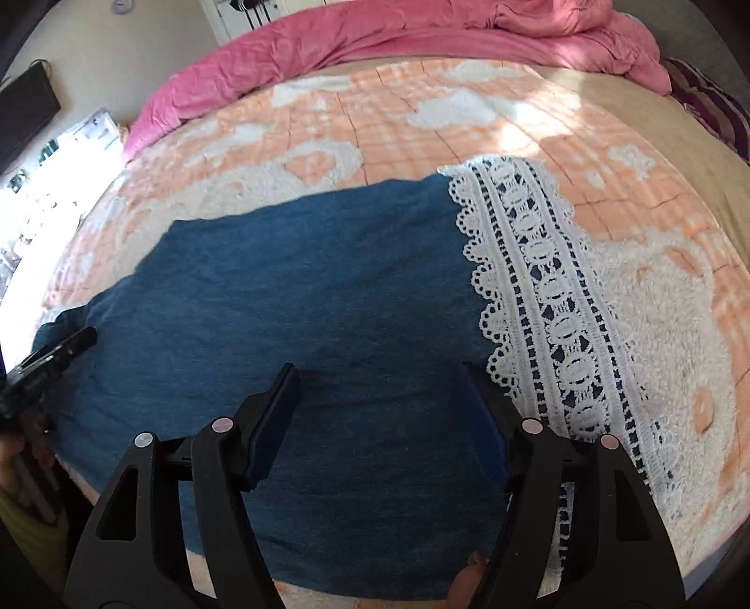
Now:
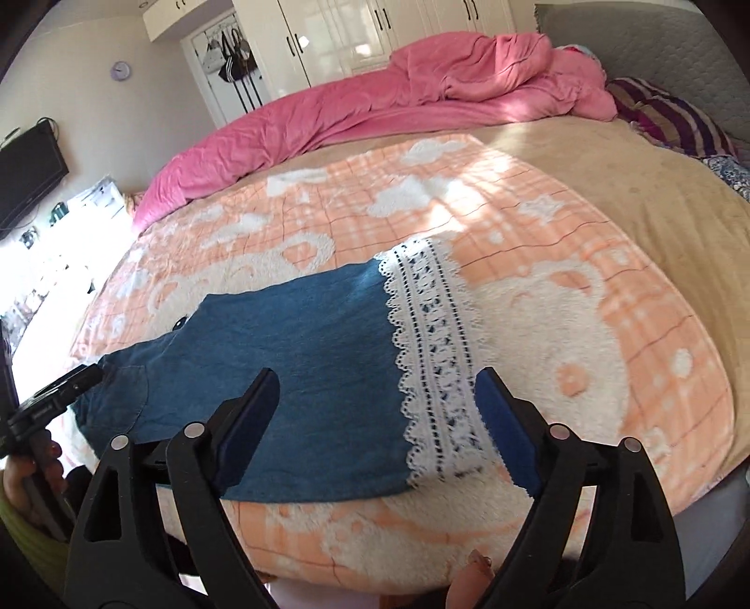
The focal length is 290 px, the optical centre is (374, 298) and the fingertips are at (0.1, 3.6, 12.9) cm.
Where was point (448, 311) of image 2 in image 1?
[569, 266]
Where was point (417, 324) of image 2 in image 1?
[521, 286]
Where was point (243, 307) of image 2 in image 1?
[221, 238]
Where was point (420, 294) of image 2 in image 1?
[522, 246]
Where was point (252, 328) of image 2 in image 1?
[228, 273]
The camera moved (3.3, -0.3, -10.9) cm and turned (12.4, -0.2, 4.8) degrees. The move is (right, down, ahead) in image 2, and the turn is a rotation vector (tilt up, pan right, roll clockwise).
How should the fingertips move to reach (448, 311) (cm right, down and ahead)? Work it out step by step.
Match in image 1: (569, 266)
Lens distortion: too large to triangulate
Depth ~ 21.2 cm
Right of the camera ~ 5.6 cm
Down from the camera ~ 1.0 cm
From the fingertips = (right, down, depth) - fingertips = (5.6, 1.0, 21.2) - (0.1, 3.6, 12.9) = (5.5, -2.6, 8.3) cm
Between the fingers? no
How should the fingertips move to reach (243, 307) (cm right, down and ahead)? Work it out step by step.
Match in image 1: (221, 238)
Lens distortion: too large to triangulate
Depth ~ 30.1 cm
Right of the camera ~ -14.7 cm
Down from the camera ~ 1.0 cm
From the fingertips = (right, down, depth) - fingertips = (-14.7, 1.0, 30.1) - (0.1, 3.6, 12.9) = (-14.8, -2.6, 17.2) cm
Between the fingers? no
